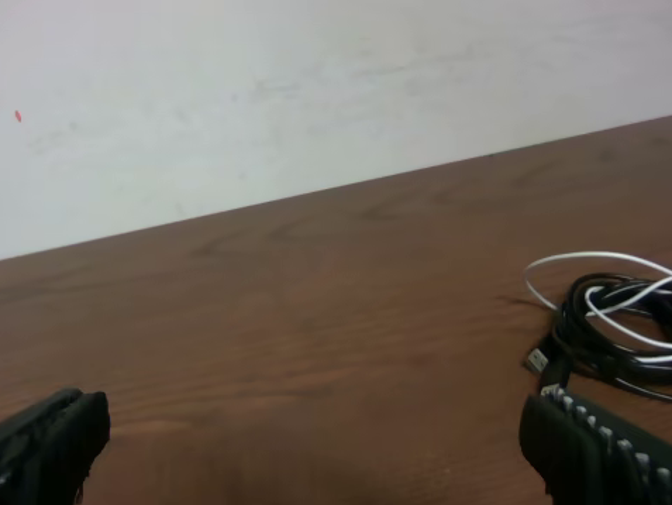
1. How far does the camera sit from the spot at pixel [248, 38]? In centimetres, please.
50.9 cm
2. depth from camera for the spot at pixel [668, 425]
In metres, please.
0.271 m
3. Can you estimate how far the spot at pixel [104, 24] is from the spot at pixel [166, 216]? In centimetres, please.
22.4 cm
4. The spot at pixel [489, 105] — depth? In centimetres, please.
62.4 cm
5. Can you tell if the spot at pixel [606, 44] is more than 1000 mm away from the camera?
no
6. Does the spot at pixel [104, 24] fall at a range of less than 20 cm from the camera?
no
